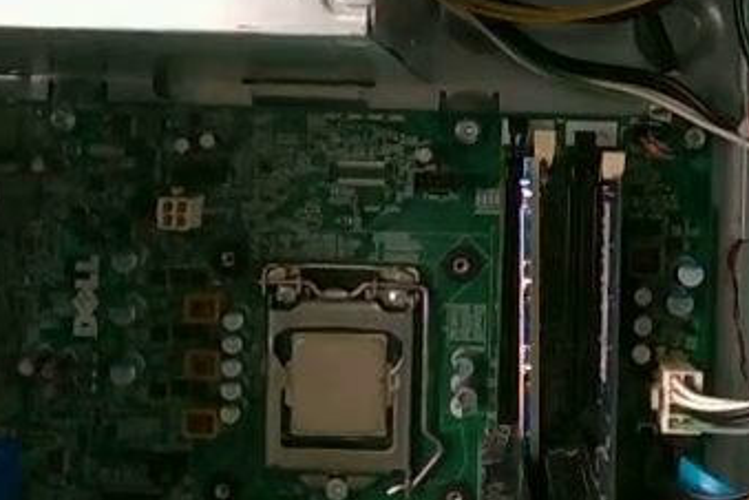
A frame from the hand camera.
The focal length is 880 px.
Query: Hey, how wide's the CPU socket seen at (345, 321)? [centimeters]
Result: 4.7 cm.
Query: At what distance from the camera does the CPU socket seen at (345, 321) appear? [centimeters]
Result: 27.8 cm.
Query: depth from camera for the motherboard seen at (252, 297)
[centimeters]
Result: 28.2 cm.
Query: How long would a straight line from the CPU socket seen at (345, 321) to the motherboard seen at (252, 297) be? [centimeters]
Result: 3.1 cm.
